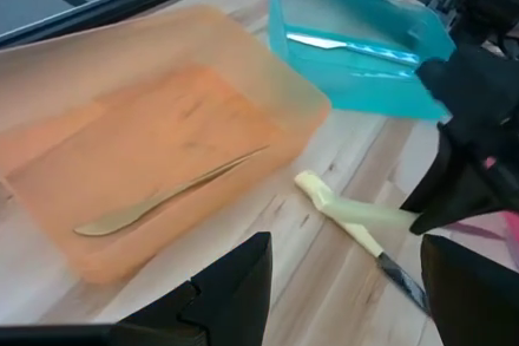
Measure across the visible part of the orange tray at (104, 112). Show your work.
Physical size ≈ 25.5 cm
Edges: (8, 187), (239, 26)
Apparent size = sqrt((239 - 8)^2 + (187 - 26)^2) = 282 px
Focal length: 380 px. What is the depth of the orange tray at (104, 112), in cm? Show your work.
Depth = focal length * physical size / apparent size = 380 * 25.5 / 282 = 34.4 cm
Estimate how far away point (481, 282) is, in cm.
7.5
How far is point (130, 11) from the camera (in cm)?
44.9
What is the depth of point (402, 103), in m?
0.480
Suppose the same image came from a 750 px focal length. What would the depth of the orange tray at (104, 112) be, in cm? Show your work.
Depth = focal length * physical size / apparent size = 750 * 25.5 / 282 = 67.8 cm
